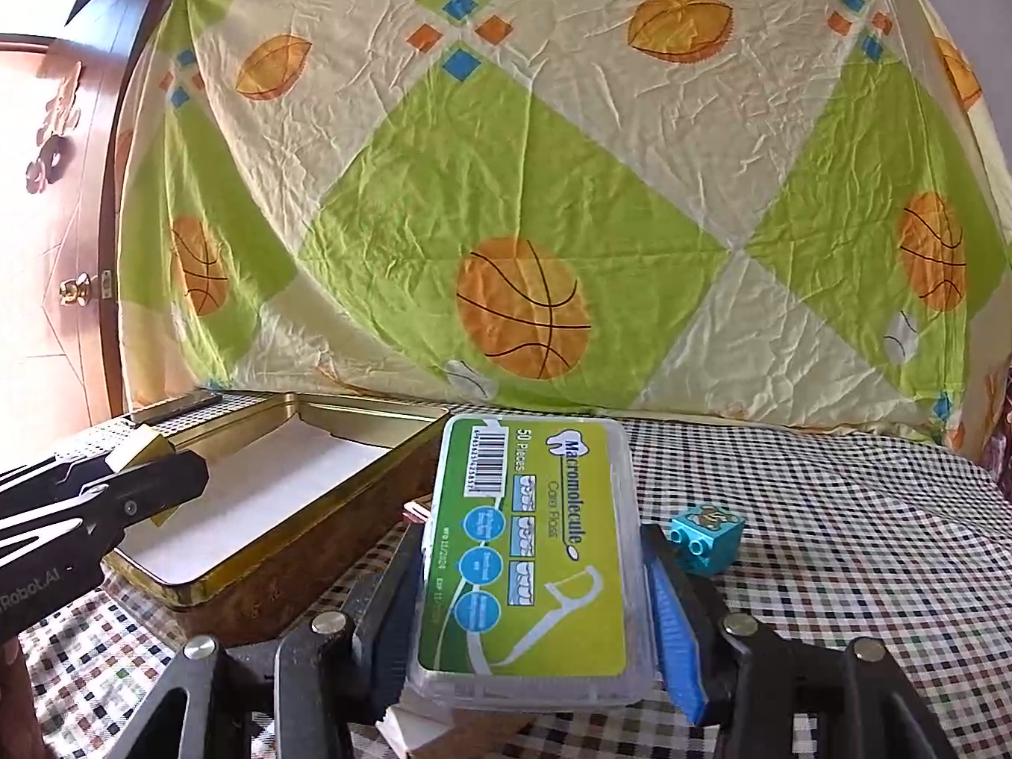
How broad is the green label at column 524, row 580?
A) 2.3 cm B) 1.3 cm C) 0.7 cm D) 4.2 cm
D
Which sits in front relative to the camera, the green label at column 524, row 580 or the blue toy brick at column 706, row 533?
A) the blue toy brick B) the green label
B
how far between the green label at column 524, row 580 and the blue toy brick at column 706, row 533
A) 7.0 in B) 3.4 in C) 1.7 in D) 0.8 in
A
